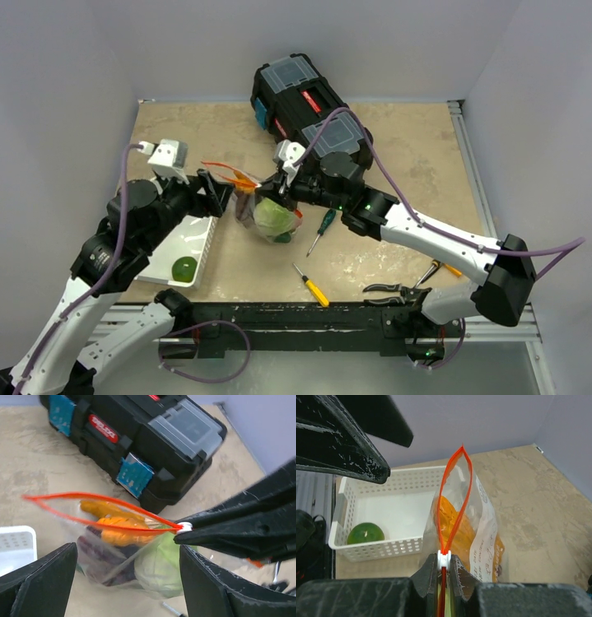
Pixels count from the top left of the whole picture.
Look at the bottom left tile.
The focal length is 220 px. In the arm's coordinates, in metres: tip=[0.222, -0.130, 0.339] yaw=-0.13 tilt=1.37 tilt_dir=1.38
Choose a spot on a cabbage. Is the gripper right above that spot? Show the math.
Cabbage: at (159, 563)
Where the gripper would land: (87, 606)
Offset right in the picture ≈ 0.058 m
Offset up in the picture ≈ 0.020 m
Picture right, in the arm's axes = (cos(yaw), sin(yaw)) = (cos(-0.13), sin(-0.13)) = (0.992, -0.130)
Picture up, in the arm's axes = (-sin(yaw), cos(yaw)) = (0.130, 0.992)
Move = offset right × picture right + offset up × picture up = 0.058 × (0.992, -0.130) + 0.020 × (0.130, 0.992) = (0.060, 0.012) m
Goal = tip + move = (0.222, -0.130) + (0.060, 0.012) = (0.282, -0.118) m
Length of the move = √(0.060² + 0.012²) = 0.061 m
Lined up (within 0.02 m)? 0.061 ≥ 0.02, so no
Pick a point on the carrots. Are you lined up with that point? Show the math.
Carrots: at (116, 538)
Where the gripper would land: (87, 606)
Offset right in the picture ≈ 0.003 m
Offset up in the picture ≈ 0.033 m
Picture right, in the arm's axes = (cos(yaw), sin(yaw)) = (cos(-0.13), sin(-0.13)) = (0.992, -0.130)
Picture up, in the arm's axes = (-sin(yaw), cos(yaw)) = (0.130, 0.992)
Move = offset right × picture right + offset up × picture up = 0.003 × (0.992, -0.130) + 0.033 × (0.130, 0.992) = (0.007, 0.032) m
Goal = tip + move = (0.222, -0.130) + (0.007, 0.032) = (0.229, -0.098) m
Length of the move = √(0.007² + 0.032²) = 0.033 m
Lined up (within 0.02 m)? 0.033 ≥ 0.02, so no
